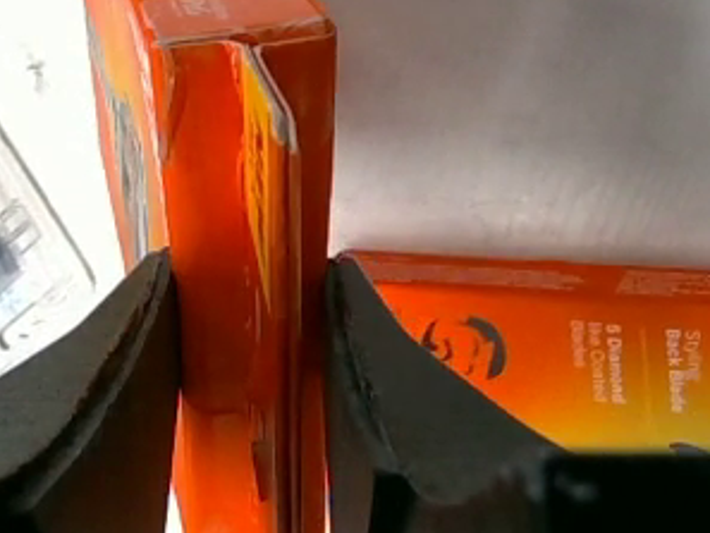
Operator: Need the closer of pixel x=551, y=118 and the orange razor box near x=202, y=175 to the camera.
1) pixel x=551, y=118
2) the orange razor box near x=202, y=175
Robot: 2
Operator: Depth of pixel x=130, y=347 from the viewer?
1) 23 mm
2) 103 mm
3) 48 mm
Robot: 2
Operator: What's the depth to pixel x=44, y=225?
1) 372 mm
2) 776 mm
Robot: 1
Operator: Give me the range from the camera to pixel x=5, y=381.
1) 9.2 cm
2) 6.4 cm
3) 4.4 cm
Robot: 1
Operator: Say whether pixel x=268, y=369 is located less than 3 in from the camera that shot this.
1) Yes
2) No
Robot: 2
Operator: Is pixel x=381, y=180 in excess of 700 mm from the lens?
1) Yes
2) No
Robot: 2
